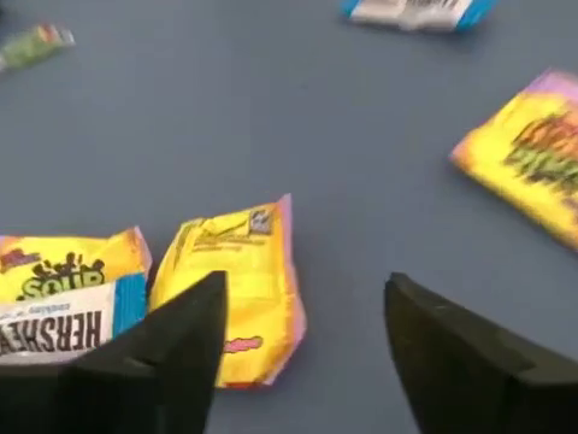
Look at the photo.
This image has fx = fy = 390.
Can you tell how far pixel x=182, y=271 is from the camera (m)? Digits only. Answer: 0.157
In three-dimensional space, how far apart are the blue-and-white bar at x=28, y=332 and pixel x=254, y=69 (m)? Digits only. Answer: 0.194
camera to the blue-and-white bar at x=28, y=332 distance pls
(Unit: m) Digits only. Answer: 0.151
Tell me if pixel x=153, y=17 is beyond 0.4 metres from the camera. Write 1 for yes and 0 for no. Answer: 0
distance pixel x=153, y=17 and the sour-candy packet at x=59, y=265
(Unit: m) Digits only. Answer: 0.236
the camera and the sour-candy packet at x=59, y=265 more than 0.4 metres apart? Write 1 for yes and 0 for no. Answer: 0
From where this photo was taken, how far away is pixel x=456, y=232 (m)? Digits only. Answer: 0.169
